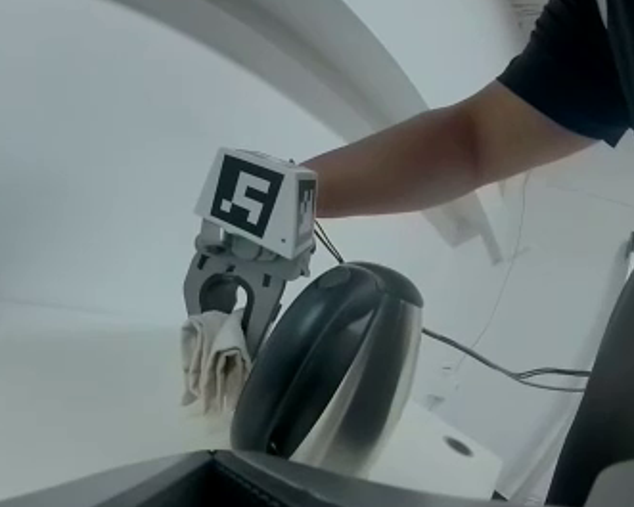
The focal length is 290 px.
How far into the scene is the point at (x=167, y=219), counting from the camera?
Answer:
roughly 488 millimetres
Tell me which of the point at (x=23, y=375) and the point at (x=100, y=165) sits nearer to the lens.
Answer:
the point at (x=23, y=375)
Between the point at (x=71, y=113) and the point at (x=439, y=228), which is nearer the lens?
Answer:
the point at (x=71, y=113)
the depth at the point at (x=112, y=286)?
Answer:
roughly 426 millimetres
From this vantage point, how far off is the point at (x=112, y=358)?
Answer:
roughly 299 millimetres
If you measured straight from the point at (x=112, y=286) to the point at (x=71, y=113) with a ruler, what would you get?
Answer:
roughly 304 millimetres
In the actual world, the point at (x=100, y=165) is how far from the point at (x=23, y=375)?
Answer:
roughly 349 millimetres
